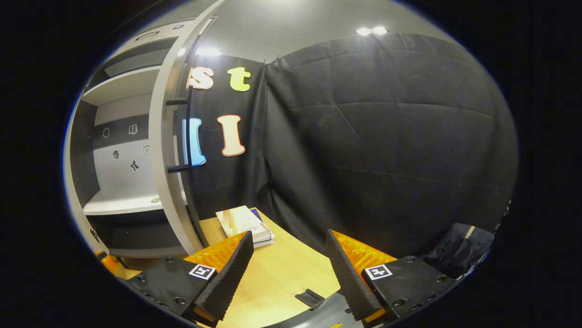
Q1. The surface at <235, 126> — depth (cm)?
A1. roughly 95.2 cm

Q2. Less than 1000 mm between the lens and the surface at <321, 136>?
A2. yes

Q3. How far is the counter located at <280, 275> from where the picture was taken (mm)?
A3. roughly 427 mm

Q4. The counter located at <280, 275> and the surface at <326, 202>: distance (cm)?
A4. roughly 54.5 cm

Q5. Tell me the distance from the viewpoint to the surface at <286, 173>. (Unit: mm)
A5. roughly 994 mm

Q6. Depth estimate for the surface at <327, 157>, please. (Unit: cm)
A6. roughly 77.7 cm

